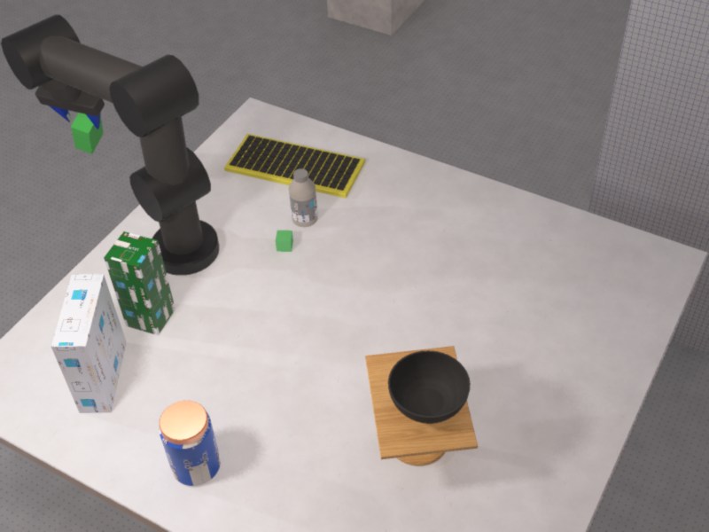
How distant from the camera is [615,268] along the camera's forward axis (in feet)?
6.410

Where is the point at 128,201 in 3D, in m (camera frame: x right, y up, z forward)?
(-0.790, 0.225, 3.313)

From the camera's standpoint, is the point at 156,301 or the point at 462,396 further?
the point at 156,301

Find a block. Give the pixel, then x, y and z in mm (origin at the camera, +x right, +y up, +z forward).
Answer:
(284, 240), at (-148, 53, 1992)

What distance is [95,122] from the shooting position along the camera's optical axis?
6.726 ft

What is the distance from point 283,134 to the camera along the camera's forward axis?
2.284 m

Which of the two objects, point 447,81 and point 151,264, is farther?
point 447,81

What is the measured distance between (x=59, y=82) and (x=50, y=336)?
1.669ft

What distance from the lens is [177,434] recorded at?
5.054 ft

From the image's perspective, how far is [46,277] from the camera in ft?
10.090

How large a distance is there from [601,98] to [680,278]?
6.058 feet

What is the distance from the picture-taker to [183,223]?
6.269 feet

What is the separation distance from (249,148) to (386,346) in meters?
0.660

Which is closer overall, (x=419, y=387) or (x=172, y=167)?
(x=419, y=387)

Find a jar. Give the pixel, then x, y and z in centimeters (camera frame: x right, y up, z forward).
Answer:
[190, 442], at (-26.8, -28.8, 154.2)

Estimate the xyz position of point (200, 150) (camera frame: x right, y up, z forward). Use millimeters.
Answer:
(-366, 275, 2253)

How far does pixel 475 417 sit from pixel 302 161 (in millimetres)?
776

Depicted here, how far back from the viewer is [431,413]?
1570 mm

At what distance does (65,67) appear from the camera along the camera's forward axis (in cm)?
178.0
